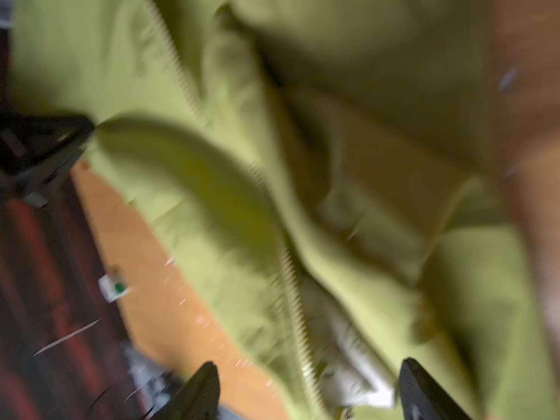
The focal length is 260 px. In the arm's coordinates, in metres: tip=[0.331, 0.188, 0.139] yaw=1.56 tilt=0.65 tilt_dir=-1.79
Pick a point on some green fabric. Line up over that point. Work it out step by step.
Green fabric: at (184, 117)
Going straight down, the gripper lands at: (404, 250)
Offset right in the image ≈ -0.171 m
Offset up in the image ≈ 0.088 m
Image right, in the arm's axes = (cos(yaw), sin(yaw)) = (cos(1.56), sin(1.56)) = (0.011, 1.000)
Image up, in the arm's axes = (-sin(yaw), cos(yaw)) = (-1.000, 0.011)
Move = offset right · image right + offset up · image up = -0.171 · (0.011, 1.000) + 0.088 · (-1.000, 0.011) = (-0.090, -0.170) m
New position = tip + move = (0.331, 0.188) + (-0.090, -0.170) = (0.241, 0.018) m
Length of the move = √((-0.090)² + (-0.170)²) = 0.192 m
Lined up already (within 0.02 m)? 0.192 ≥ 0.02, so no
